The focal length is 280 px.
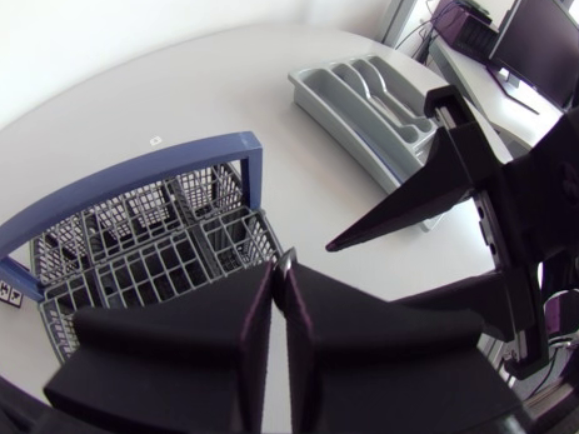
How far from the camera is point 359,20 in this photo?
94.9 cm

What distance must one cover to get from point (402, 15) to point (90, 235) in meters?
0.93

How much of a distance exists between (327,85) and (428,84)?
39.5cm

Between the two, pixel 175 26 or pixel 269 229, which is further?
pixel 175 26

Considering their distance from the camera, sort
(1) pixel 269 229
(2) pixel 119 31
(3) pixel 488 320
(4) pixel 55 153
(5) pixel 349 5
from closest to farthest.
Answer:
(3) pixel 488 320 < (1) pixel 269 229 < (4) pixel 55 153 < (2) pixel 119 31 < (5) pixel 349 5

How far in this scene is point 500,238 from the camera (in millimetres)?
107

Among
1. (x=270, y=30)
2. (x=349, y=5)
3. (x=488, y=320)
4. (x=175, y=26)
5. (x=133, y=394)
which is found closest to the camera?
(x=133, y=394)

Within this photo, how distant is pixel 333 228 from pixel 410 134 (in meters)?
0.26

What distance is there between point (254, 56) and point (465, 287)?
620 mm

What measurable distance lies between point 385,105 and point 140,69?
0.54m

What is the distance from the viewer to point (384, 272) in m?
0.38

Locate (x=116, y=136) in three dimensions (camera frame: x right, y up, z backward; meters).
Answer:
(-0.283, 0.127, -0.390)

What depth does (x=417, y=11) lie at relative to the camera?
3.186 ft

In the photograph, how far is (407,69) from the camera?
69.5 cm

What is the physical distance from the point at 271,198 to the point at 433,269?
0.905 feet

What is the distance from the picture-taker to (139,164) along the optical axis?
0.449 feet

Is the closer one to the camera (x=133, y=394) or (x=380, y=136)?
(x=133, y=394)

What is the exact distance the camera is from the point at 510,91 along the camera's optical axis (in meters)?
0.90

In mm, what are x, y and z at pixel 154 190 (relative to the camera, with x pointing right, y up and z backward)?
(-124, 23, -239)

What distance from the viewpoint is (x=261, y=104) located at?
48.8cm

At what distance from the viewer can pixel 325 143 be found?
47.4 centimetres

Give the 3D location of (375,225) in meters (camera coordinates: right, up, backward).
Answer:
(0.040, -0.004, -0.128)

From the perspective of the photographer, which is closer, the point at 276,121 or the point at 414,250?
the point at 414,250
